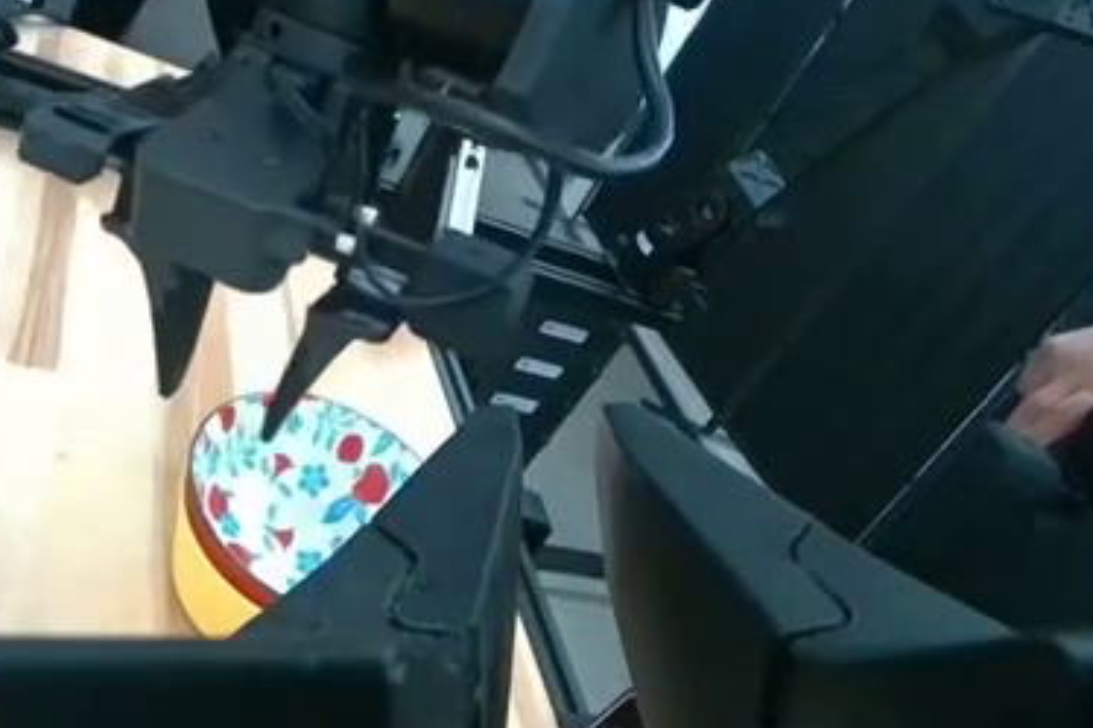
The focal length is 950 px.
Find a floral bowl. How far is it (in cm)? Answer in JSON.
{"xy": [282, 495], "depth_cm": 43.5}
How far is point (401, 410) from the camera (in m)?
0.567
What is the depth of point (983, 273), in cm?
210.3
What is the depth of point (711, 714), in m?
0.071
